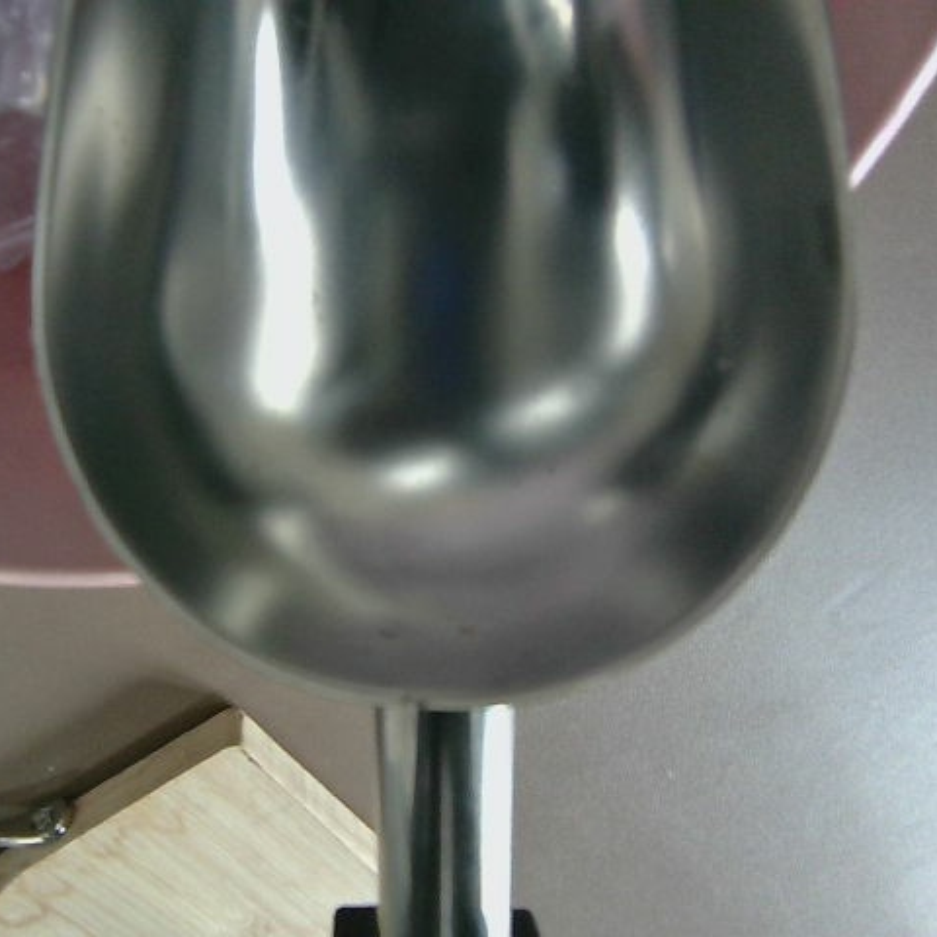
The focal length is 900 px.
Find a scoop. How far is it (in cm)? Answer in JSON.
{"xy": [442, 303], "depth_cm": 13.3}
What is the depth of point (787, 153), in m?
0.13
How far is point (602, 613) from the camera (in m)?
0.12
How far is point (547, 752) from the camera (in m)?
0.30
